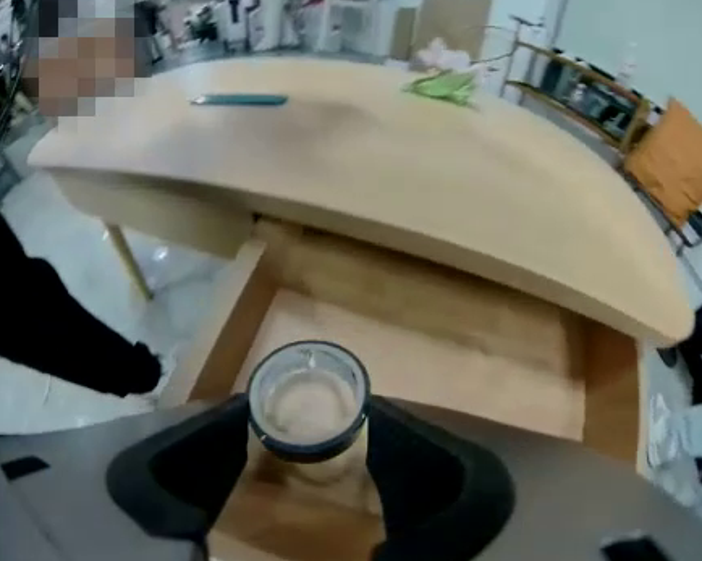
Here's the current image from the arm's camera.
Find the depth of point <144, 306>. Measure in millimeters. 512 mm
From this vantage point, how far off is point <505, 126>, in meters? 0.27 m
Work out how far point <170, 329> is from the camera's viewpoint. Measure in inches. 20 in
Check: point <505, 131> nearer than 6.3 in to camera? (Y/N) N
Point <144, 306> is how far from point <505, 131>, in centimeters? 83 cm
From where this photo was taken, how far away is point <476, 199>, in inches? 6 in
